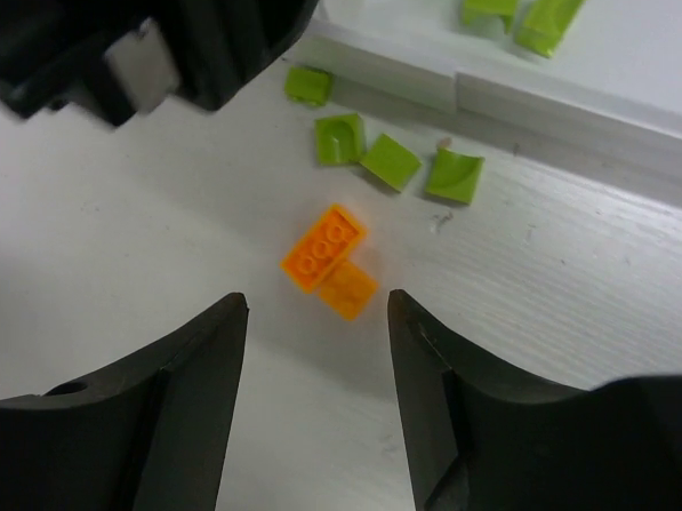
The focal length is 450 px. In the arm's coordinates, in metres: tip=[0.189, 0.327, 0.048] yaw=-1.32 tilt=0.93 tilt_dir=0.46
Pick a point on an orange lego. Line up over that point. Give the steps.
Orange lego: at (331, 239)
Going straight down, the gripper lands at: (330, 296)
Offset right in the picture ≈ 0.001 m
Offset up in the picture ≈ 0.020 m
Picture right, in the arm's axes = (cos(yaw), sin(yaw)) = (cos(-1.32), sin(-1.32)) = (0.248, -0.969)
Picture up, in the arm's axes = (-sin(yaw), cos(yaw)) = (0.969, 0.248)
Move = offset right × picture right + offset up × picture up = 0.001 × (0.248, -0.969) + 0.020 × (0.969, 0.248) = (0.020, 0.004) m
Target = tip + move = (0.189, 0.327) + (0.020, 0.004) = (0.209, 0.331) m
Distance to move = √(0.020² + 0.004²) = 0.02040 m
Lined up before moving (within 0.02 m)? 0.02040 ≥ 0.02, so no
